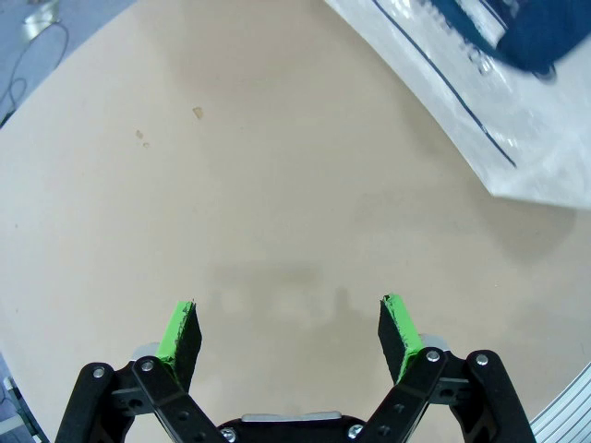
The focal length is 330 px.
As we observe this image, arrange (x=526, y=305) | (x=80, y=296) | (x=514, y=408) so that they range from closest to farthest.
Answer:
(x=514, y=408), (x=526, y=305), (x=80, y=296)

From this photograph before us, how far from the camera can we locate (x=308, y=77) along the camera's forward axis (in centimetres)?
26.3

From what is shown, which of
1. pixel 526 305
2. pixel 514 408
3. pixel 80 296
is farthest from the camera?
pixel 80 296

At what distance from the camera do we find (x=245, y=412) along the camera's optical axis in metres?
0.244

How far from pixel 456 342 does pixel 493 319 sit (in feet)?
0.121

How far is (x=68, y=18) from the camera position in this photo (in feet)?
4.574

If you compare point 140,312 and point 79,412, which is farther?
point 140,312

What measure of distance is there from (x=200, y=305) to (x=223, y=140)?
13.4 centimetres

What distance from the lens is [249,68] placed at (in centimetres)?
26.9

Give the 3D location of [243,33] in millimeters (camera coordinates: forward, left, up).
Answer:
(273, 48, 178)

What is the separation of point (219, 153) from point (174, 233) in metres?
0.075

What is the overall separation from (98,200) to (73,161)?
0.190 feet

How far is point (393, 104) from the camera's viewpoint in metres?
0.254

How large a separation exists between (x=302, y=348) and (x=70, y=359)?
0.774 ft

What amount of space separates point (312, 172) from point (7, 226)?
35.2 centimetres

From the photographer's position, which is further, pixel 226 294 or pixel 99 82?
pixel 99 82

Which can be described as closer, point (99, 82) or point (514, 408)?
point (514, 408)

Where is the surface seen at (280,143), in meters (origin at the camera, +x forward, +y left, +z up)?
(0.260, 0.012, 0.065)

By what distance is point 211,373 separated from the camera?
0.249 m

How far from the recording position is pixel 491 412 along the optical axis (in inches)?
2.78

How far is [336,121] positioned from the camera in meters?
0.257

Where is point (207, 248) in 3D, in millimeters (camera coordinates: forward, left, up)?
(258, 69, -18)

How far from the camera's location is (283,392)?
243 millimetres
